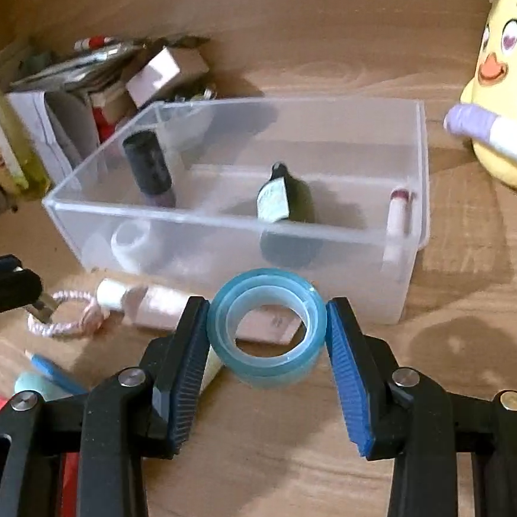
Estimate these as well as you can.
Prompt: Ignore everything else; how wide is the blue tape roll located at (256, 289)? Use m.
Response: around 0.039 m

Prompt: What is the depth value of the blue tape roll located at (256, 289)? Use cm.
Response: around 12.3 cm

